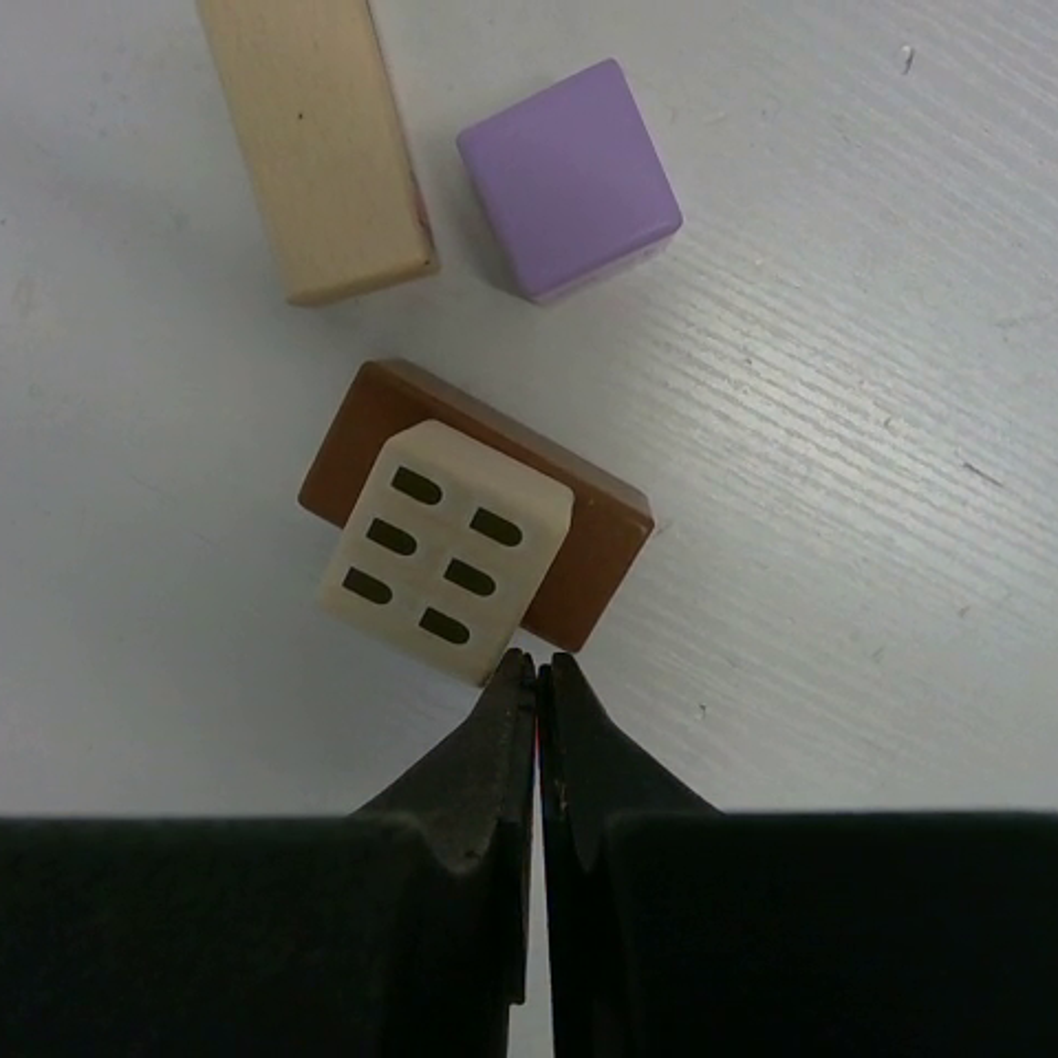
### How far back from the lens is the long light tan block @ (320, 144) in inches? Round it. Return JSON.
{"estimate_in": 6}

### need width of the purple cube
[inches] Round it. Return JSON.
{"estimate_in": 1}

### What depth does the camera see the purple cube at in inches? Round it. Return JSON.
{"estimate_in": 6}

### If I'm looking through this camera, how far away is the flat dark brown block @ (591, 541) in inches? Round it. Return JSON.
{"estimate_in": 6}

